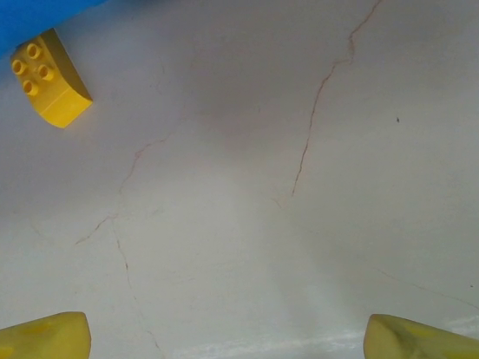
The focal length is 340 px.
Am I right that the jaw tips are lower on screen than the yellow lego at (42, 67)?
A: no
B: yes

B: yes

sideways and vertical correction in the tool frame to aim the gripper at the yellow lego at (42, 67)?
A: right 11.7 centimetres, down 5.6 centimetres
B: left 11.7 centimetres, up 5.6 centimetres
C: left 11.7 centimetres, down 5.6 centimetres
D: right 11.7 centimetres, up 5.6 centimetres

B: left 11.7 centimetres, up 5.6 centimetres

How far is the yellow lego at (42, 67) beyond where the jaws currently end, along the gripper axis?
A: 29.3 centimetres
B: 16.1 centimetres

B: 16.1 centimetres

